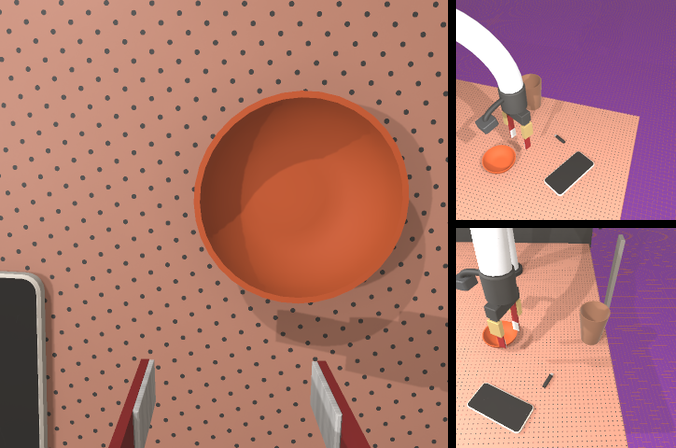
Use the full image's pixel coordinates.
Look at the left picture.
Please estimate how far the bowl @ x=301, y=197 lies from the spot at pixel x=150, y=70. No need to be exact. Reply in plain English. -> As the crow flies, the bowl @ x=301, y=197 to the spot at pixel x=150, y=70 is 11 cm.
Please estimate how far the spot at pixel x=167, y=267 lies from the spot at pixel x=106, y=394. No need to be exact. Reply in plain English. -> As the crow flies, the spot at pixel x=167, y=267 to the spot at pixel x=106, y=394 is 9 cm.
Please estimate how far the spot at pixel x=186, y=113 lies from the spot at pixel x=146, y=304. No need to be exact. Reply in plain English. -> As the crow flies, the spot at pixel x=186, y=113 to the spot at pixel x=146, y=304 is 11 cm.
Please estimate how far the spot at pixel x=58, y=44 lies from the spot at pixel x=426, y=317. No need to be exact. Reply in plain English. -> As the crow flies, the spot at pixel x=58, y=44 to the spot at pixel x=426, y=317 is 26 cm.
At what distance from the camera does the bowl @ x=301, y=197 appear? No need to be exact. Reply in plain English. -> The depth of the bowl @ x=301, y=197 is 22 cm.
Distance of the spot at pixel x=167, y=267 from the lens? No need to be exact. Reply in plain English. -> In camera coordinates, the spot at pixel x=167, y=267 has a depth of 22 cm.
